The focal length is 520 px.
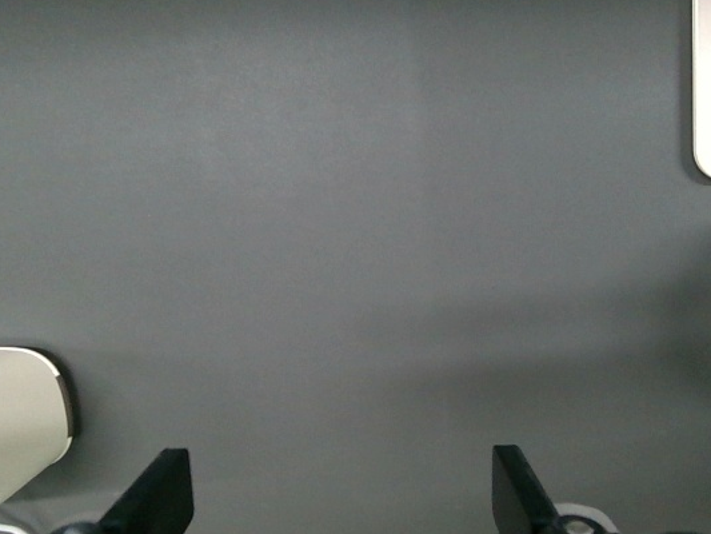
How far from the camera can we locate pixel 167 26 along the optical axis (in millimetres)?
513

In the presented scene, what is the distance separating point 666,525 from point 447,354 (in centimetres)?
32.7

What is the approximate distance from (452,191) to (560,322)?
0.589ft

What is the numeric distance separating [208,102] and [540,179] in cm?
34.0

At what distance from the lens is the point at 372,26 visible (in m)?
0.503

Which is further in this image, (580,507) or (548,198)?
(580,507)

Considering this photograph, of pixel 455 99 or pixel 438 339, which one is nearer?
pixel 455 99

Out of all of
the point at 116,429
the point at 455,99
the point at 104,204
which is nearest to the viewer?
the point at 455,99

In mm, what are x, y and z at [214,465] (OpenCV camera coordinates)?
(-159, 223, 579)

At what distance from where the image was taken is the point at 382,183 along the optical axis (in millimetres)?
524

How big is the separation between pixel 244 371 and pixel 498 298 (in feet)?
0.924

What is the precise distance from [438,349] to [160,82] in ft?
1.276

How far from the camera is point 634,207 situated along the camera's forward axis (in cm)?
51.4

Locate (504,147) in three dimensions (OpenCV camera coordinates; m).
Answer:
(0.149, -0.119, 0.512)

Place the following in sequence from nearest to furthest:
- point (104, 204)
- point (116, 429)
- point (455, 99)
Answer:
point (455, 99)
point (104, 204)
point (116, 429)

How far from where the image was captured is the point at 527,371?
54.4cm

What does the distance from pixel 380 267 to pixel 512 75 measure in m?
0.229

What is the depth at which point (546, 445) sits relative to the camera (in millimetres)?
555

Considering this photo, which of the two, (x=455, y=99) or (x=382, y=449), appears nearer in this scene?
(x=455, y=99)

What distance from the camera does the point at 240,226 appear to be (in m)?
0.538

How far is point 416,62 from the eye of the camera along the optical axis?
50.5 cm

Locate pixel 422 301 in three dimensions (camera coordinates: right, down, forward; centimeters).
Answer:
(7.0, 3.6, 53.9)

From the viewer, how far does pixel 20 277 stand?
0.557m
